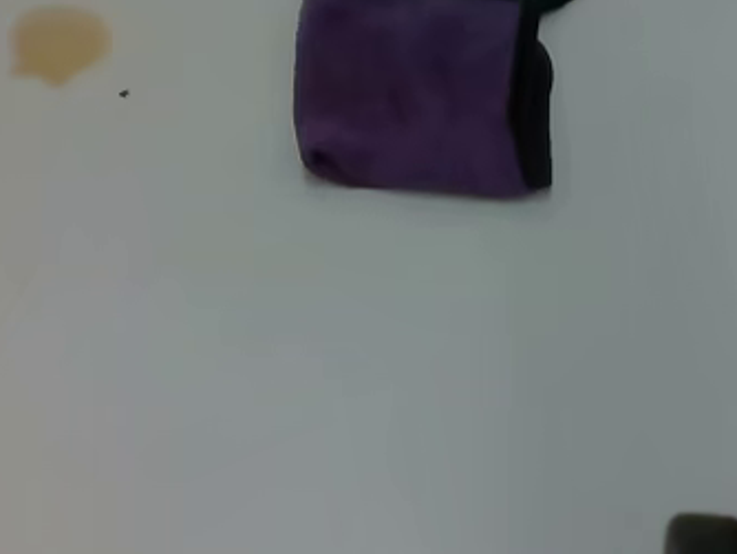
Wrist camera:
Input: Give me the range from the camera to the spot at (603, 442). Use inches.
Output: 20.1 in.
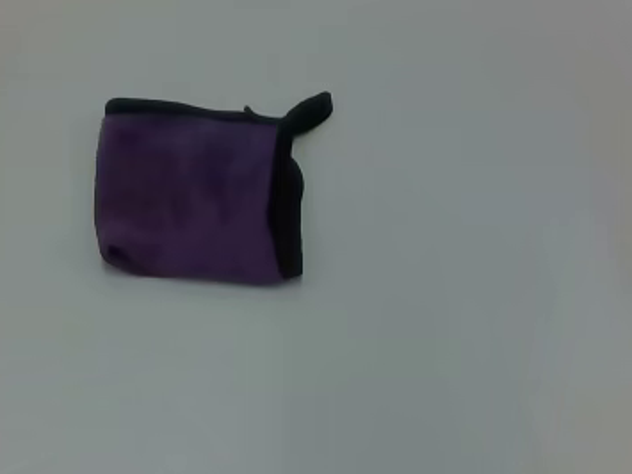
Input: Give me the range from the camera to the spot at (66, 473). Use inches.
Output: 19.5 in.
